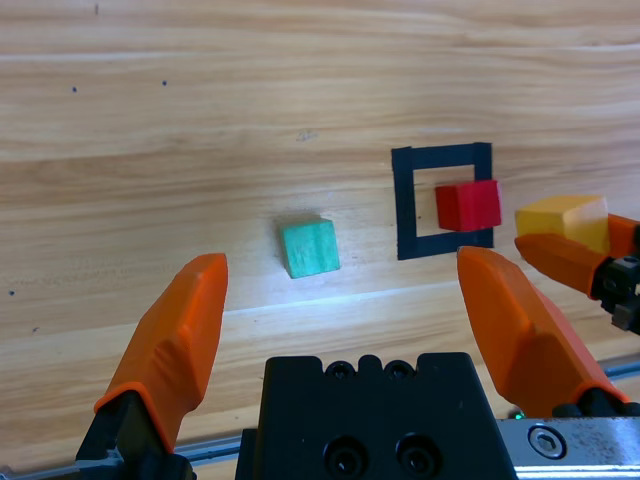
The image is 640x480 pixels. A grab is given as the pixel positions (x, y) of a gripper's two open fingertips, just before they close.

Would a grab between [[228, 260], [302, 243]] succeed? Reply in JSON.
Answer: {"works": false, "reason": "finger_hits_object"}

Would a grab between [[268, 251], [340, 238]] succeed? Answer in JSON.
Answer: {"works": true}

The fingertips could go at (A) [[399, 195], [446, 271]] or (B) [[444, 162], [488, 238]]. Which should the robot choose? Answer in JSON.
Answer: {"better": "B", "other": "misses"}

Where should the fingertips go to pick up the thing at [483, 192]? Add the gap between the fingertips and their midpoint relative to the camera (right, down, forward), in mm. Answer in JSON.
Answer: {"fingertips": [[439, 235], [482, 176]], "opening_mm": 69, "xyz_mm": [131, -34, 362]}

